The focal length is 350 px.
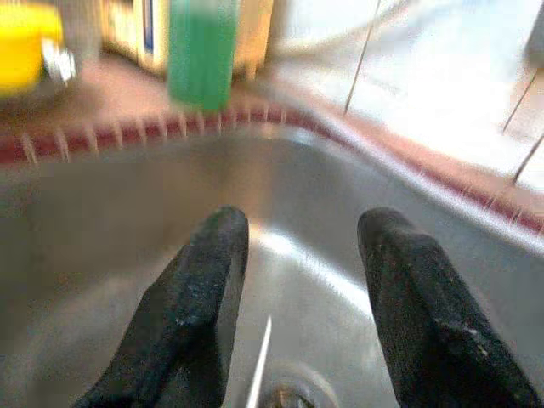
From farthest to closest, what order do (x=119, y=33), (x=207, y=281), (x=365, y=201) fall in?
(x=119, y=33) > (x=365, y=201) > (x=207, y=281)

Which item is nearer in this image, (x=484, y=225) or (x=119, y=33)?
(x=484, y=225)

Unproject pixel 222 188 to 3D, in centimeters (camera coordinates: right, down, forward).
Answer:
(-5.0, -1.2, 34.8)

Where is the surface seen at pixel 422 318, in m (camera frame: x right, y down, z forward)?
(0.027, 0.021, 0.061)

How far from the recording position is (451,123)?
33.1 cm

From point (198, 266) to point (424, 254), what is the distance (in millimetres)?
45

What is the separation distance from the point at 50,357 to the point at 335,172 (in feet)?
0.922

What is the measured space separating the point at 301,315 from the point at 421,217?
146 millimetres

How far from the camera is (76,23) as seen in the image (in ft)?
1.154

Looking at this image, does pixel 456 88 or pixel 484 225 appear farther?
pixel 456 88

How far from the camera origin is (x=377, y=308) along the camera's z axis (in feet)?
0.277

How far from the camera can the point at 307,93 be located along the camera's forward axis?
417mm

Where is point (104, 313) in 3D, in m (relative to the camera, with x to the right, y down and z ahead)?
(-0.141, 0.097, 0.289)

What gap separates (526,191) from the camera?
0.295 meters

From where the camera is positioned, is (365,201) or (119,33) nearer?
(365,201)

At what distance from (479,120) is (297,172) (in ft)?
0.582

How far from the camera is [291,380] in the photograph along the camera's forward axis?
0.280 meters

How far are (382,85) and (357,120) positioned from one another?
44mm

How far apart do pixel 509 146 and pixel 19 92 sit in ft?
1.280

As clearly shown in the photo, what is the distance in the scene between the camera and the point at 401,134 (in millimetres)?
360

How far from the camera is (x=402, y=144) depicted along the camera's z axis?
0.337m

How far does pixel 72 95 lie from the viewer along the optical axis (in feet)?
0.931

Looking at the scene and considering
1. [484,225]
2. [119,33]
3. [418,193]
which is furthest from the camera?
[119,33]
